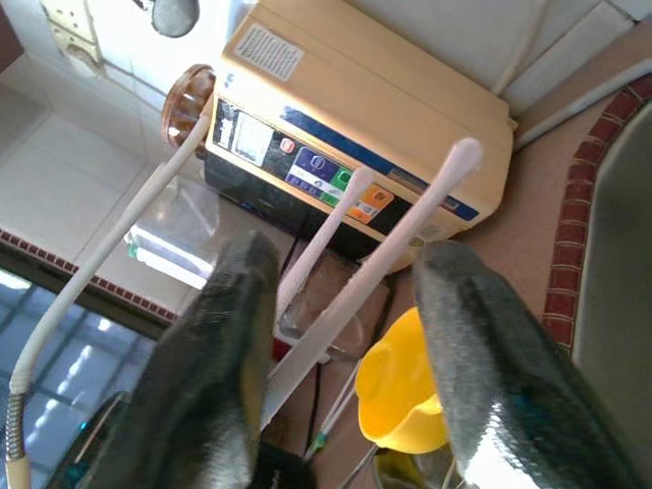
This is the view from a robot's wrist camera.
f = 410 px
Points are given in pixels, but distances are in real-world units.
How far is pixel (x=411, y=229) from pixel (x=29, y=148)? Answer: Somewhere around 977 millimeters.
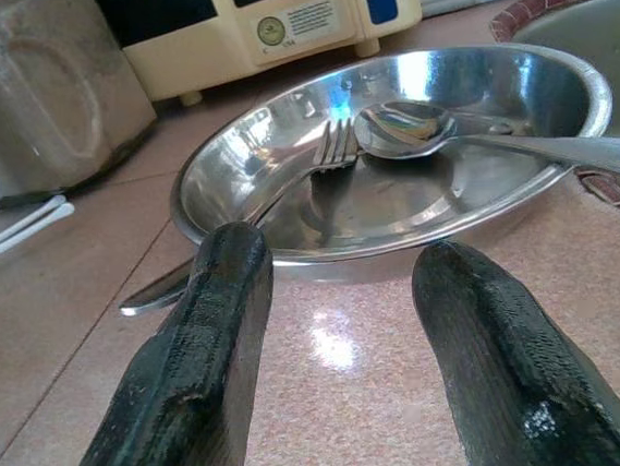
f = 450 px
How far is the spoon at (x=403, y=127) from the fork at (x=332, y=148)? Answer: Somewhere around 36 millimeters.
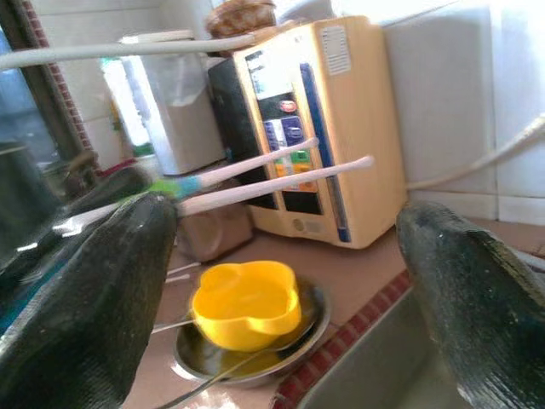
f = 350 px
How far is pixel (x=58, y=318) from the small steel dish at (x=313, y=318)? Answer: Somewhere around 301 millimeters.
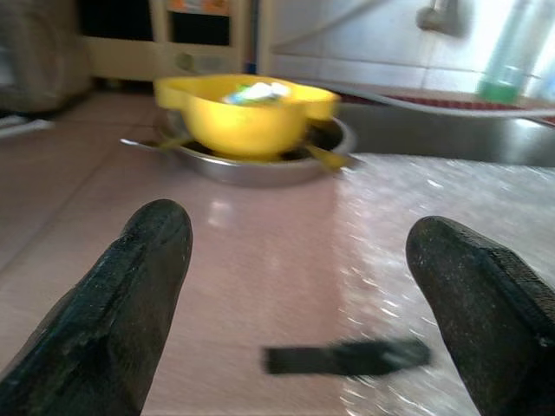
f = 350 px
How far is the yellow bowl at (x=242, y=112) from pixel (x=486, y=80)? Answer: Somewhere around 526 millimeters.
